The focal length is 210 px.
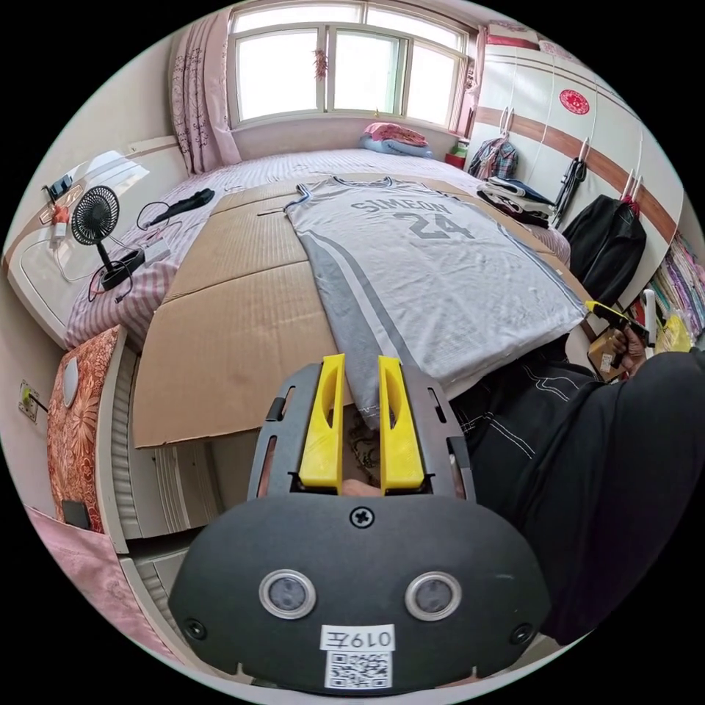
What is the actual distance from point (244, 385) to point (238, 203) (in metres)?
0.91

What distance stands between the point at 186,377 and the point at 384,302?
0.35m

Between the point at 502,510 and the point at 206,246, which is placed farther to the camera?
the point at 206,246

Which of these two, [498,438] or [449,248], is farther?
[449,248]

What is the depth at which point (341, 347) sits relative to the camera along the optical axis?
11.63 inches

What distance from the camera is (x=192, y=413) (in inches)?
9.07

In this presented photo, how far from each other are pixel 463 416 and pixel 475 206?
95.6 cm

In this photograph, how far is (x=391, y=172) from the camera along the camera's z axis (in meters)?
1.07

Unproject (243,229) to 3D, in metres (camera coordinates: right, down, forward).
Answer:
(-0.350, -0.396, 0.512)

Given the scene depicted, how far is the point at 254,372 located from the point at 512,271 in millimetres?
650

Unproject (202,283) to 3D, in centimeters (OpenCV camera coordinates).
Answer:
(-35.0, -16.8, 37.4)

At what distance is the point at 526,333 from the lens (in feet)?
1.08

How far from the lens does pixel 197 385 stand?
0.25 metres

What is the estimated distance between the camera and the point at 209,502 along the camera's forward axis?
64.7 cm

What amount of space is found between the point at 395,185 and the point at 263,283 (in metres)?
0.89

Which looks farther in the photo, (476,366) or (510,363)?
(510,363)

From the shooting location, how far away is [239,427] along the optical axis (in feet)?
0.75

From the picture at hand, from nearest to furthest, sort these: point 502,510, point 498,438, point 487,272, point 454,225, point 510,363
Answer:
point 502,510, point 498,438, point 510,363, point 487,272, point 454,225

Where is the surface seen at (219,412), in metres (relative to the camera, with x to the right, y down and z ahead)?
(-0.185, 0.074, 0.237)

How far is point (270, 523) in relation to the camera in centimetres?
4.3

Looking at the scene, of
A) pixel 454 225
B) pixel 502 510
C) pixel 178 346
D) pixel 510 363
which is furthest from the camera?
pixel 454 225

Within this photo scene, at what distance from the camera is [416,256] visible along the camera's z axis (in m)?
0.43

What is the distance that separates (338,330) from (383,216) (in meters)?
0.47
